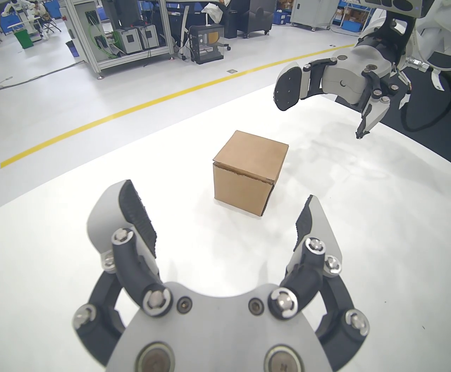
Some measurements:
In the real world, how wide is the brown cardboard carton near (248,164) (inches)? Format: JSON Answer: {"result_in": 3.2}
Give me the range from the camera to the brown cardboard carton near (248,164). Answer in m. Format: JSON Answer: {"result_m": 0.210}
